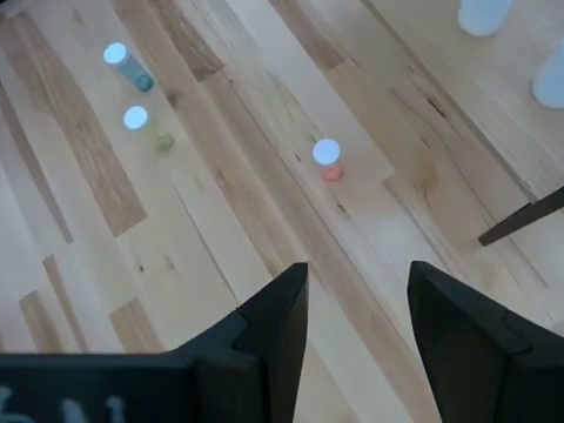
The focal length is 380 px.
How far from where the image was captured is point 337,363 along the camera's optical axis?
377 millimetres

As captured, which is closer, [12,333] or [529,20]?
[529,20]

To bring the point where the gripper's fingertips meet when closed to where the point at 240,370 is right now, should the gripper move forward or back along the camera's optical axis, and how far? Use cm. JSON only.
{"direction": "back", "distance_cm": 5.7}

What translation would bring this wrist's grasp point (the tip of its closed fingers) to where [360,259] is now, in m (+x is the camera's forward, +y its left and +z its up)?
(0.289, -0.060, -0.031)

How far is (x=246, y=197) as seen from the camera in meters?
0.44

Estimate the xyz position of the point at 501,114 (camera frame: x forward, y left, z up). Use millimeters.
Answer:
(252, -154, 68)

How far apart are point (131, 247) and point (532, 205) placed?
405mm

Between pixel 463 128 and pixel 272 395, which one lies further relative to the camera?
pixel 463 128

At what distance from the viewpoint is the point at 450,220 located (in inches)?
15.14

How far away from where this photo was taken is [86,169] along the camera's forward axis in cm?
49.4

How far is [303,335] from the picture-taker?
92mm

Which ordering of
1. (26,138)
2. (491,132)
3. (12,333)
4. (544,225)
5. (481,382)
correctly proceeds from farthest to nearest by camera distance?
(26,138), (12,333), (544,225), (491,132), (481,382)

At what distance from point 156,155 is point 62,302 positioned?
197mm

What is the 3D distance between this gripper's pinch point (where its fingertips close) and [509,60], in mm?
245

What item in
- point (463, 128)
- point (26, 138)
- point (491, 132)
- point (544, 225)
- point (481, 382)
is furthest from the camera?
point (26, 138)

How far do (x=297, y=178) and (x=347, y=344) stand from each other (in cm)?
18.6

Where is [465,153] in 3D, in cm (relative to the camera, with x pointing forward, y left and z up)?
(39.7, -20.0, 6.3)

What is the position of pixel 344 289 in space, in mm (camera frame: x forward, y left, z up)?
(392, -66, -81)

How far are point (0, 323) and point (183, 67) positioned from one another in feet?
1.21

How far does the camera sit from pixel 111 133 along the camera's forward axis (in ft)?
1.64

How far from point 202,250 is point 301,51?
0.27 meters

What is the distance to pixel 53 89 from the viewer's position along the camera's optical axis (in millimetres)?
534

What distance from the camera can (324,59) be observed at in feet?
1.51

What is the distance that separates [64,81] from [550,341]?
1.999 ft

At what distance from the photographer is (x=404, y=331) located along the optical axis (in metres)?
0.37

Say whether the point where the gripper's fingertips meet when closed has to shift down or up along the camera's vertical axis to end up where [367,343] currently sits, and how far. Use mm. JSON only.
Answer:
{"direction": "down", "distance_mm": 114}

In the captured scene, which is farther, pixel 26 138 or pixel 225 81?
pixel 26 138
